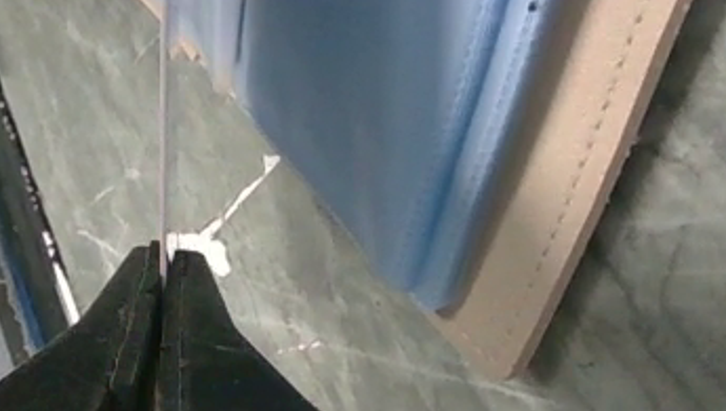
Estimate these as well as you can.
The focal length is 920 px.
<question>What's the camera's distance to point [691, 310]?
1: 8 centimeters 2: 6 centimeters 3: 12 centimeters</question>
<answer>3</answer>
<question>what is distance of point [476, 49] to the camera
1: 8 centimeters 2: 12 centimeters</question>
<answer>2</answer>
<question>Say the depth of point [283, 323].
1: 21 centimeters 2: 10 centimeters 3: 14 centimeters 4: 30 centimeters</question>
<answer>1</answer>
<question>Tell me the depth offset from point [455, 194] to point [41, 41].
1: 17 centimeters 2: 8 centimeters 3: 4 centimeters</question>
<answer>1</answer>
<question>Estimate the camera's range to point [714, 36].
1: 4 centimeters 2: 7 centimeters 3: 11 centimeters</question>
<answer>3</answer>
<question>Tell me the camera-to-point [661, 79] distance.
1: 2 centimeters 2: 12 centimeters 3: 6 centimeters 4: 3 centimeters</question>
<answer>2</answer>
